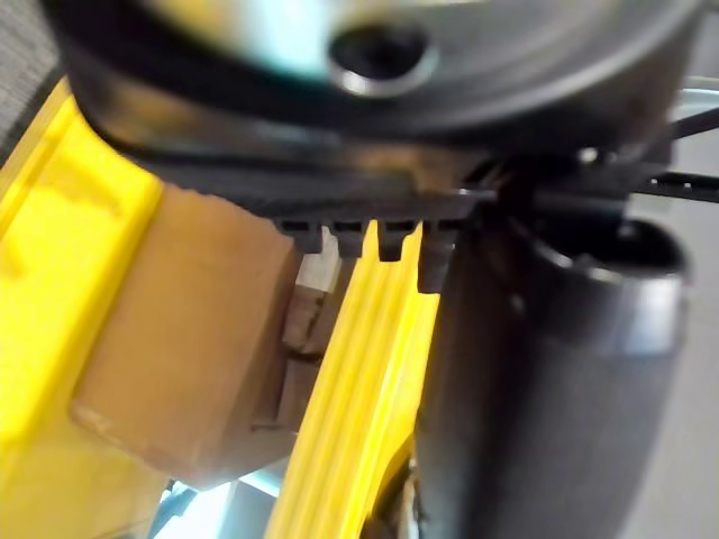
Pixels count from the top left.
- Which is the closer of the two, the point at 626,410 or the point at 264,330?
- the point at 626,410
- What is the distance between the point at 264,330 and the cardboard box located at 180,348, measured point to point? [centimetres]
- 14.7 centimeters
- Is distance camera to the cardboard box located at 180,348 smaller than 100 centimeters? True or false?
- true
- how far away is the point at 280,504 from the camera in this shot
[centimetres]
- 21.2 centimeters
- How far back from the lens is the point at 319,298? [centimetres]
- 50.5 centimeters
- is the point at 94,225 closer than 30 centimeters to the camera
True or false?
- false
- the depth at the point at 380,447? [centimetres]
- 21.5 centimeters
